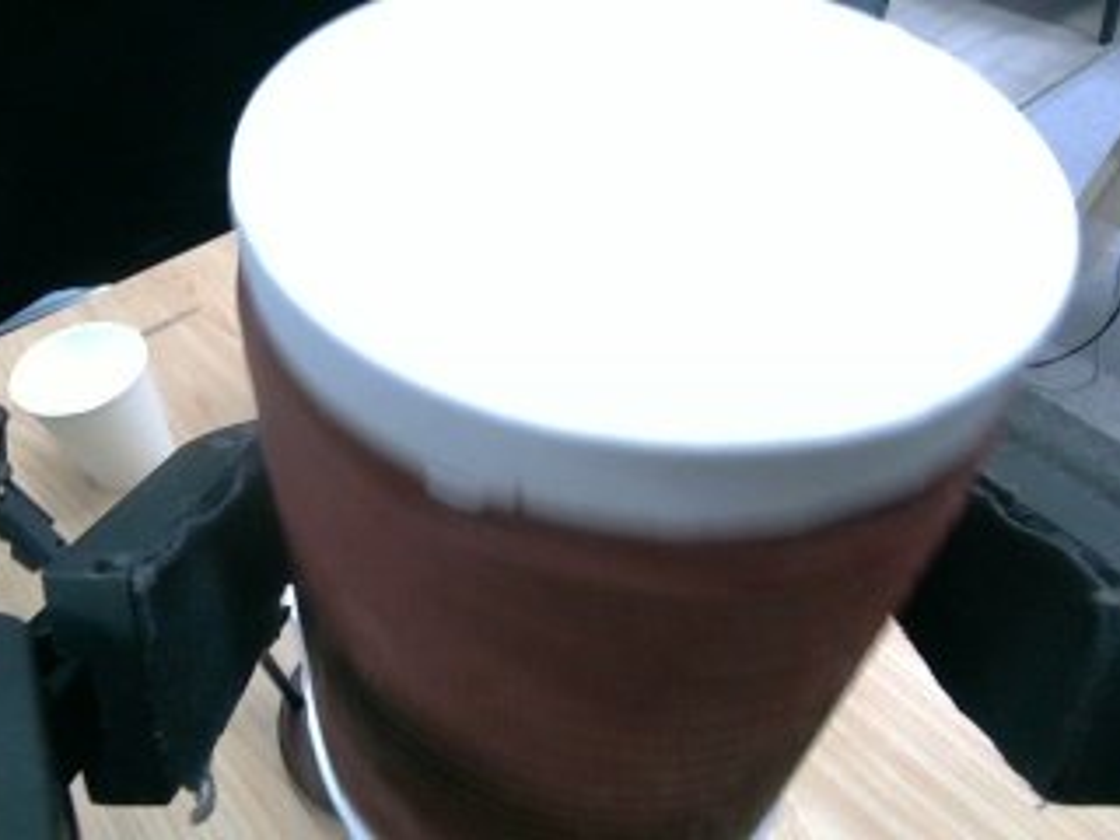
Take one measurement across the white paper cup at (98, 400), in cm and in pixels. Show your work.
Real size ≈ 7.0 cm
Opposite edges: (60, 442), (144, 353)
Size in the image = √((144 − 60)² + (442 − 353)²) = 122 px
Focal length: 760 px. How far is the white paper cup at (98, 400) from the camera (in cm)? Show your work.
Depth = focal length × real size / size in the image = 760 × 7.0 / 122 = 43.6 cm
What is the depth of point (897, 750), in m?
0.393
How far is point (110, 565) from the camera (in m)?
0.063
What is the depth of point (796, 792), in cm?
37.9
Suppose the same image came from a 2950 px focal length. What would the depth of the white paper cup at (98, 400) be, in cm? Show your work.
Depth = focal length × real size / size in the image = 2950 × 7.0 / 122 = 169.3 cm
